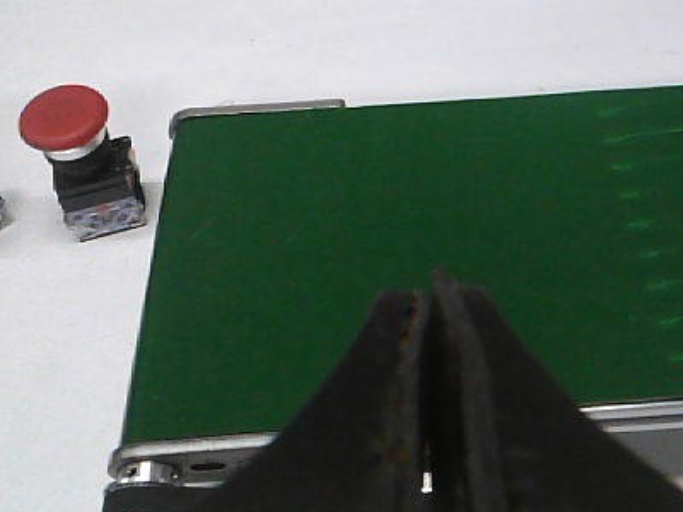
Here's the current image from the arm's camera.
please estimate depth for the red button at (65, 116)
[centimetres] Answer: 37.4 centimetres
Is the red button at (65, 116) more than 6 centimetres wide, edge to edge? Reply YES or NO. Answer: NO
